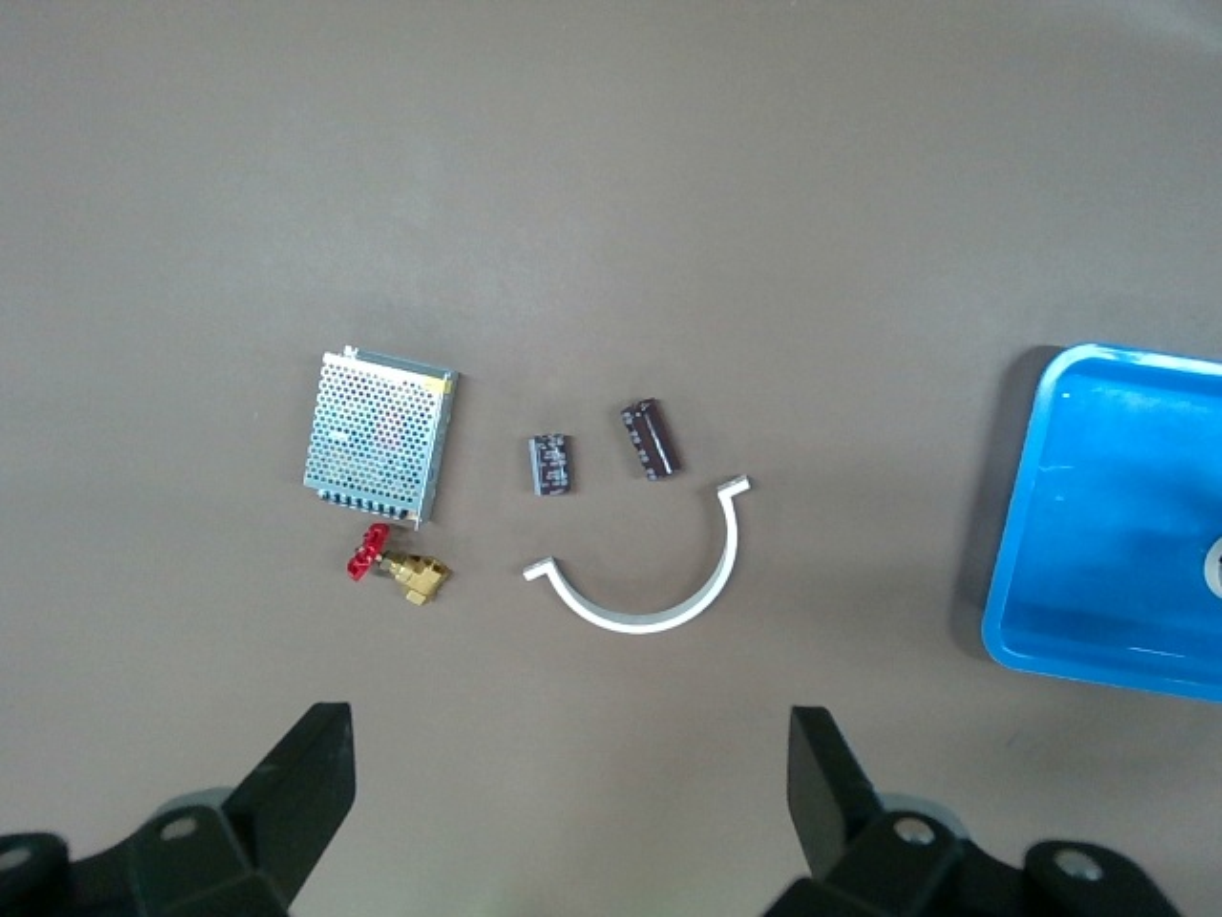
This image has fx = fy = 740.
Tell me the distance between the white curved bracket near (600, 616) and the perforated metal power supply near (384, 405).
a: 6.8 inches
b: 9.6 inches
Answer: b
open gripper how much for the perforated metal power supply near (384, 405)?
a: 6.6 inches
b: 4.1 inches
c: 1.6 inches
d: 2.6 inches
Answer: b
